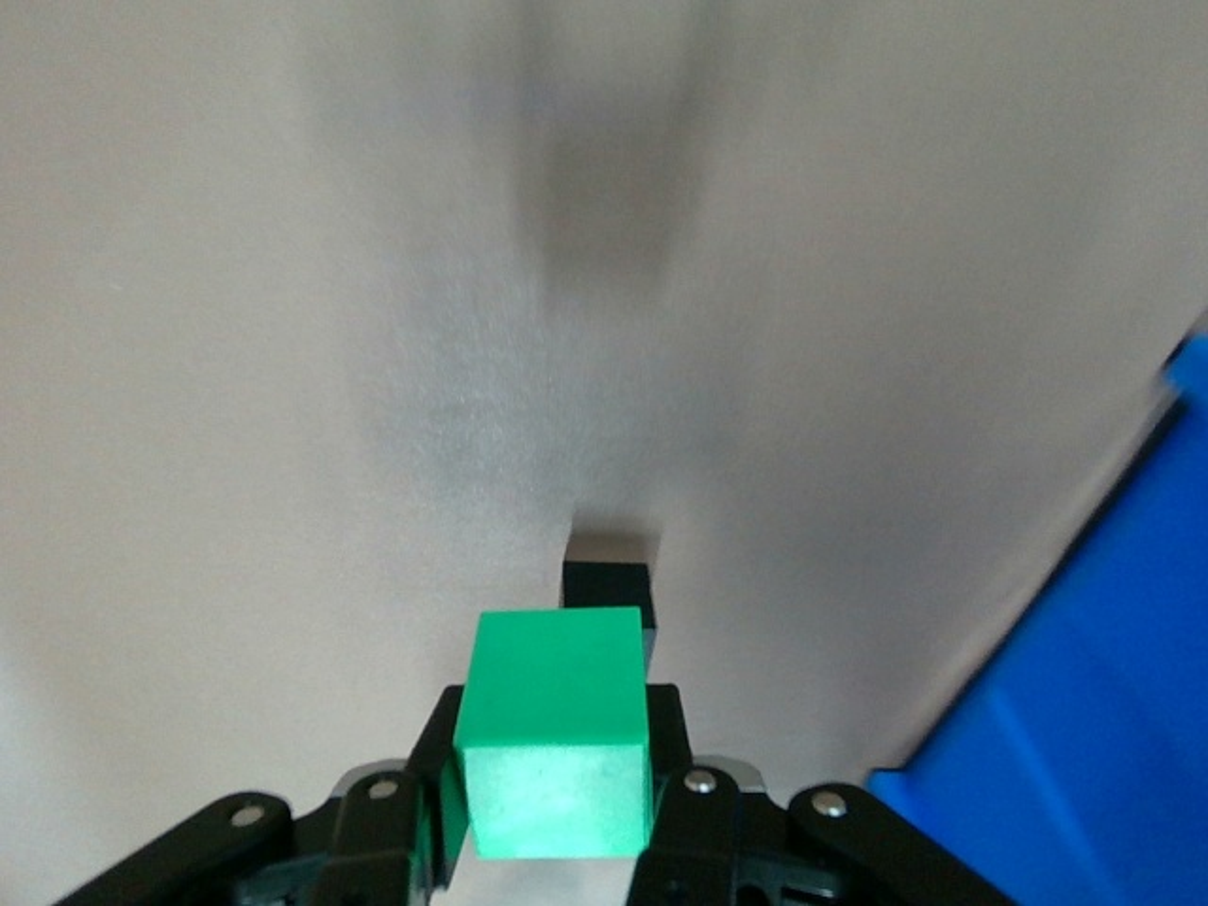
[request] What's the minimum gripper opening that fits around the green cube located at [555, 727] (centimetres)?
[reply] 3.5 cm
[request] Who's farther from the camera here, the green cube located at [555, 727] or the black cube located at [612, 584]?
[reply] the black cube
